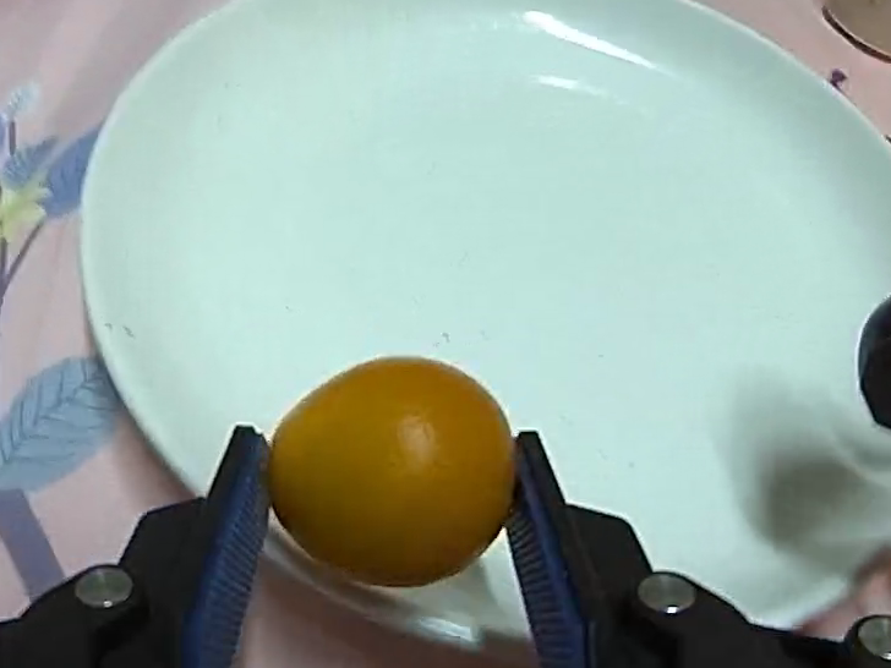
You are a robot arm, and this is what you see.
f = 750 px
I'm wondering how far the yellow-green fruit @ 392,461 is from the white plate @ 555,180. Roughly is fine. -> about 16cm
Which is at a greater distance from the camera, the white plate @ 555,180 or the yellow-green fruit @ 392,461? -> the white plate
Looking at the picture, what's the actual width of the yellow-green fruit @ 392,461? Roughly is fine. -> about 4cm
